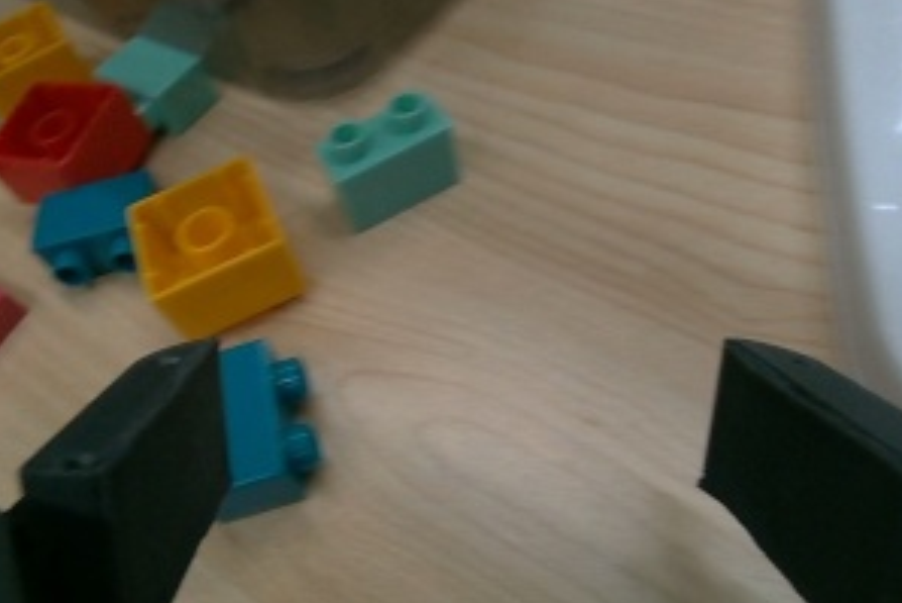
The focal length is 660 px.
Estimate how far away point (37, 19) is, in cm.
21.7
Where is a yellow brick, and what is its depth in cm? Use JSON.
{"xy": [219, 271], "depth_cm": 14.2}
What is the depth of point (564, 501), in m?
0.125
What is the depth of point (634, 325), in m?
0.141
